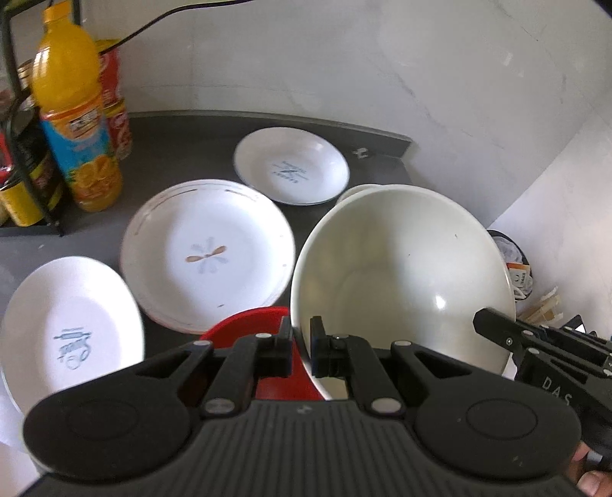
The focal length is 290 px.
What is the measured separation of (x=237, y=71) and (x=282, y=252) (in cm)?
28.0

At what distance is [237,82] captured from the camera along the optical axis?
1.215ft

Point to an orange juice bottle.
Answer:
(75,114)

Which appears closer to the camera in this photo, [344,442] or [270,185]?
[344,442]

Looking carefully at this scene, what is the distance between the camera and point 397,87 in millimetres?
403

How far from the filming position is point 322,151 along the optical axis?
1.464 ft

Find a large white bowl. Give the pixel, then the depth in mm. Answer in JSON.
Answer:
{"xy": [402, 275], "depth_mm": 197}

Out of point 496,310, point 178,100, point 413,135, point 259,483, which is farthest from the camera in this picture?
point 413,135

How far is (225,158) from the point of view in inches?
16.27

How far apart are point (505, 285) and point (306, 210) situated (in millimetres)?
285

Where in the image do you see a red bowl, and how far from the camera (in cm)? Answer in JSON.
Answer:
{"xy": [252, 325], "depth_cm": 23.4}

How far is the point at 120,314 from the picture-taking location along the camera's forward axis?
24.4 cm

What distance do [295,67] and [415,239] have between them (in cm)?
33.3

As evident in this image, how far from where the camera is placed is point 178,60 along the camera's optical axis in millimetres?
315

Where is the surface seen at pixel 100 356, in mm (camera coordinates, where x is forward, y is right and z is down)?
(225, -212, 108)

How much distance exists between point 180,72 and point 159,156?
0.138m

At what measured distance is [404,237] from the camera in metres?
0.186

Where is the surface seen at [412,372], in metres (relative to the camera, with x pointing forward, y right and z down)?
(0.072, 0.030, 0.034)

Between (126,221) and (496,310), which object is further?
(126,221)

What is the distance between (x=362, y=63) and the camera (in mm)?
362
